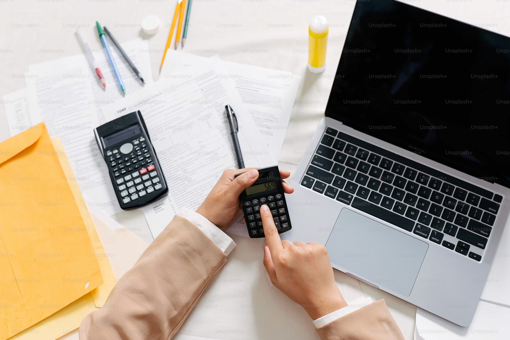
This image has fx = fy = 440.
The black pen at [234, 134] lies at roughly 69.8 cm from the camera.
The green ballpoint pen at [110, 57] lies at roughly 75.7 cm from the camera.
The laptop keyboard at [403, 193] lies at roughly 63.4 cm from the camera.
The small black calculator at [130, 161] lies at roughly 69.4 cm from the camera.
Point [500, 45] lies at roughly 51.9 cm from the camera.
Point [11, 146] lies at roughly 70.9 cm from the camera.
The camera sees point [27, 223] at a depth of 68.1 cm.
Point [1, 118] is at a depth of 74.7 cm.
